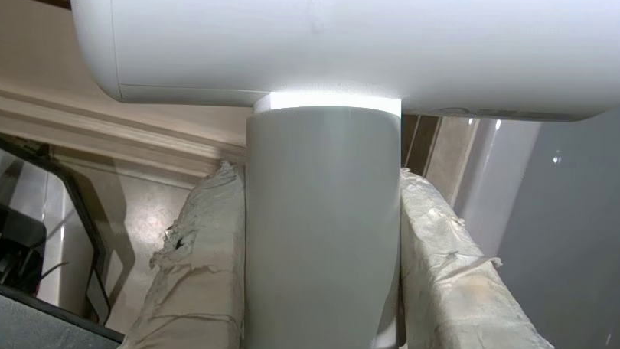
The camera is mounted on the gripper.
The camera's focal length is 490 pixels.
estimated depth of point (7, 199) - 33.0 inches
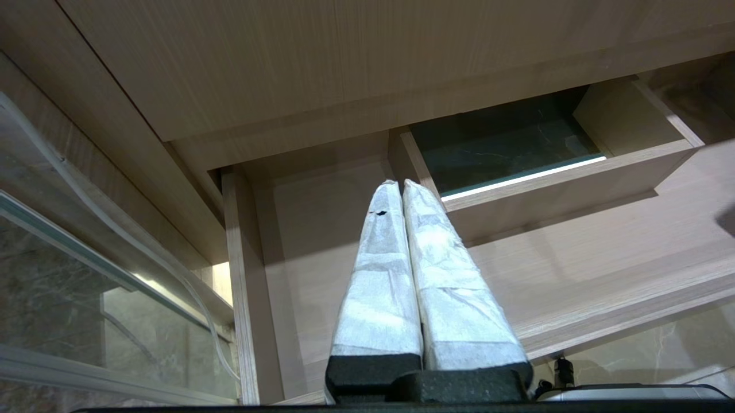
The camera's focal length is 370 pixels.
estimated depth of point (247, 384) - 15.6 inches
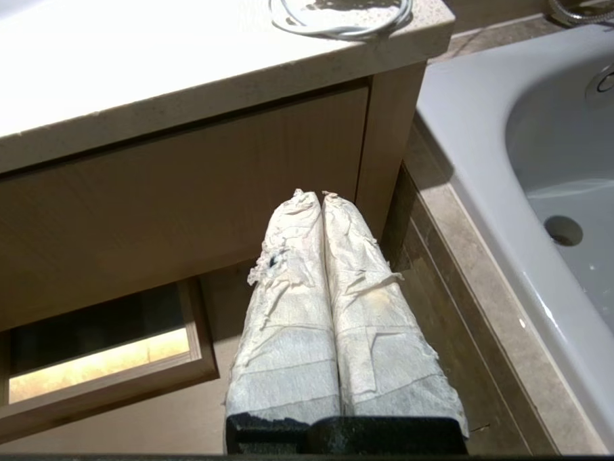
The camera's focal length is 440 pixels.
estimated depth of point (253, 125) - 17.9 inches
